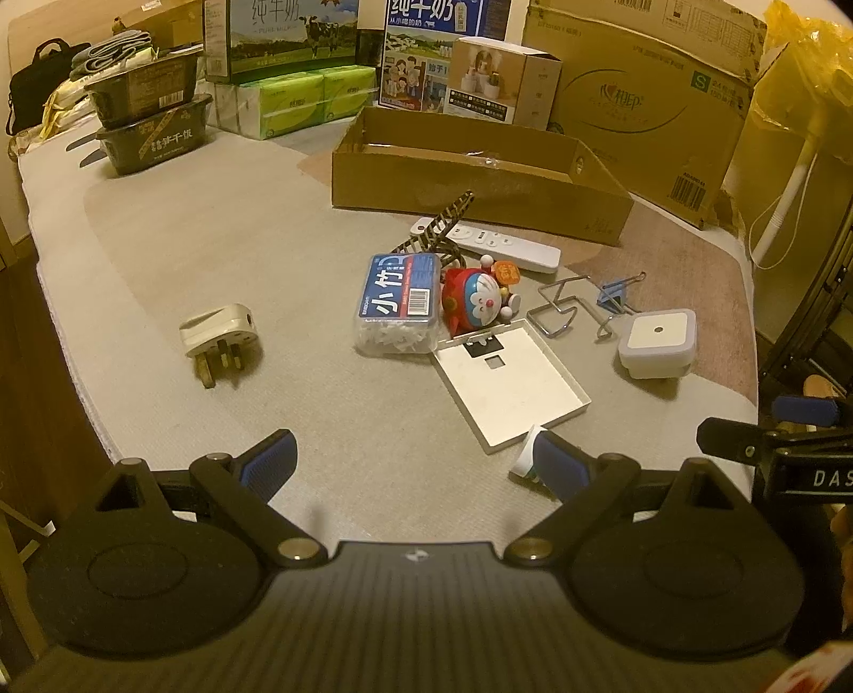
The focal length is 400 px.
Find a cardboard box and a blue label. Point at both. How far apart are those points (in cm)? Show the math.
Cardboard box: pixel (531, 179), depth: about 37.3 cm
Blue label: pixel (398, 287), depth: about 27.4 cm
Offset across the image: about 18.2 cm
Depth offset = 37.3 - 27.4 = 9.9 cm
Distance = sqrt(offset across the image^2 + depth offset^2) = sqrt(18.2^2 + 9.9^2) = 20.7 cm
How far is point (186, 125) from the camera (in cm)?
48.8
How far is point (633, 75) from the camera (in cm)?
45.4
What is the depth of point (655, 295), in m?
0.374
